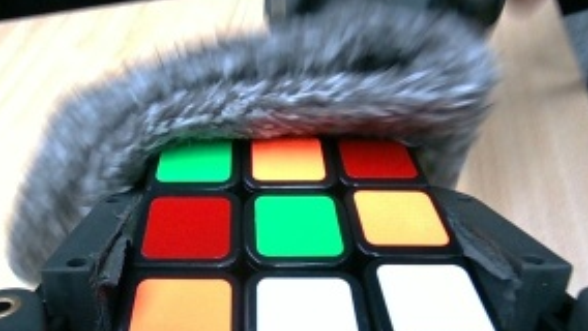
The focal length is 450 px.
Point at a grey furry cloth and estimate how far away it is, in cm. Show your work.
Pixel: (365, 69)
Edges: (27, 177), (493, 71)
Span in pixels = √((493 − 27)² + (177 − 71)²) = 478 px
Real span ≈ 12.2 cm
Depth = focal length × real span ÷ span in pixels = 450 × 12.2 ÷ 478 = 11.5 cm
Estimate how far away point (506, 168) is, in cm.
24.4
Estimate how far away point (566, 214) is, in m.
0.220
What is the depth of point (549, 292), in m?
0.074
